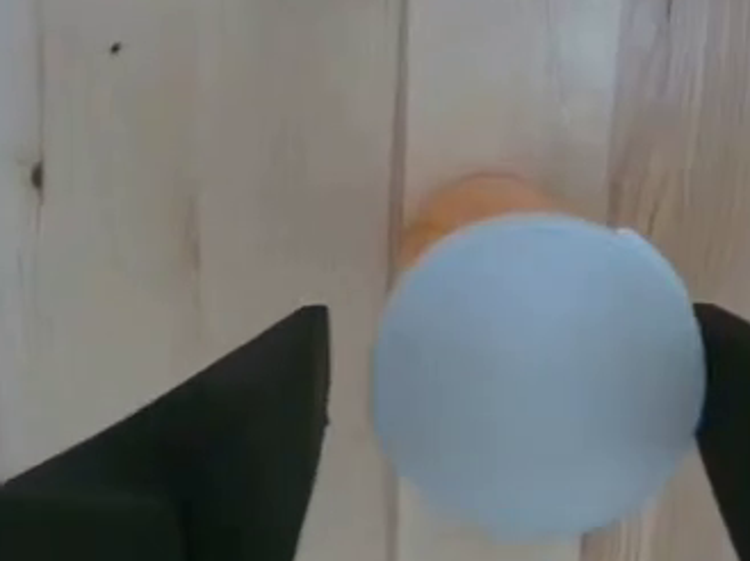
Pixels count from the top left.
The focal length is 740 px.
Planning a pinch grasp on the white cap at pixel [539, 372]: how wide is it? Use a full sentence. Side to side, the width of the white cap at pixel [539, 372] is about 1.6 inches.
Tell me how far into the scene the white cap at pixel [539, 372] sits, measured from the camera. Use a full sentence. The white cap at pixel [539, 372] sits 3.4 inches from the camera.
